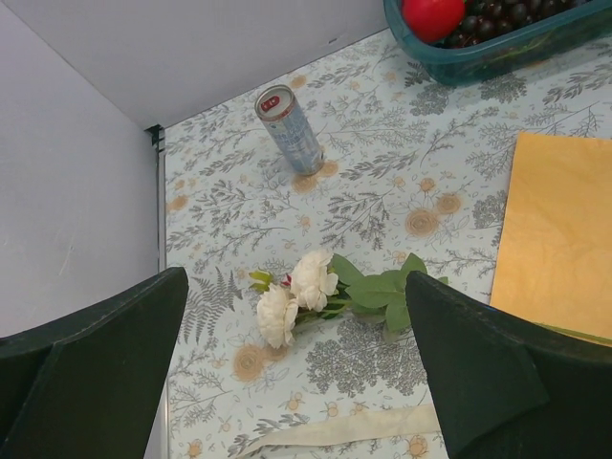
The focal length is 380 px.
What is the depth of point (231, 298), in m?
0.52
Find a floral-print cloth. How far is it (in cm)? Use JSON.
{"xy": [413, 177], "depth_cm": 50.1}
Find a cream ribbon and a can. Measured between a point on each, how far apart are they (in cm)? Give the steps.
Cream ribbon: at (417, 420), depth ≈ 38.3 cm
Can: at (279, 112), depth ≈ 45.0 cm
Difference in the image plane ≈ 36.8 cm
Depth difference = 45.0 - 38.3 = 6.7 cm
Distance = sqrt(difference in the image plane^2 + depth difference^2) = sqrt(36.8^2 + 6.7^2) = 37.4 cm
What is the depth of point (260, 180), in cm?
59.2
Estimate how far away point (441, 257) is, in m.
0.44
